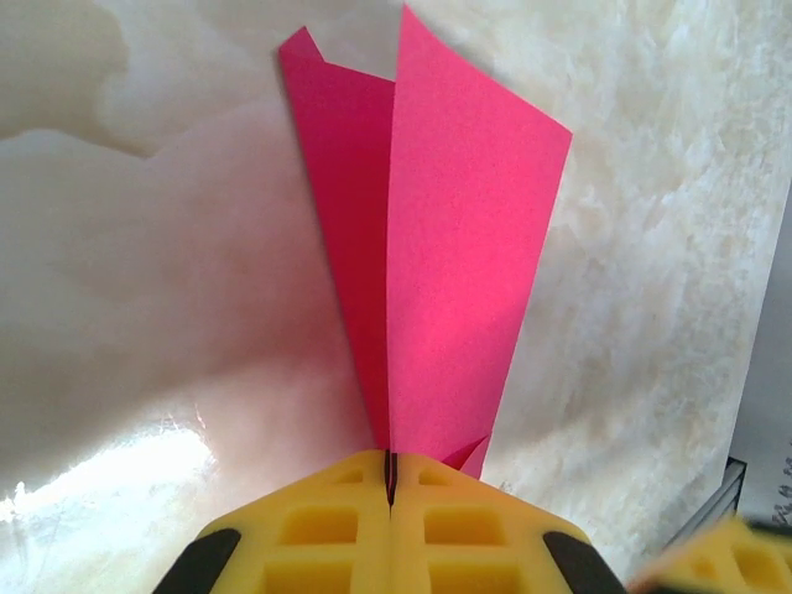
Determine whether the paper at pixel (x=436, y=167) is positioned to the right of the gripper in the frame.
Yes
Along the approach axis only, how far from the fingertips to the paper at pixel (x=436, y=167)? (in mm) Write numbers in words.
Seventy-one millimetres
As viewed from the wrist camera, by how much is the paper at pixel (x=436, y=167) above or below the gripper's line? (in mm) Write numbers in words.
Up: forty-five millimetres
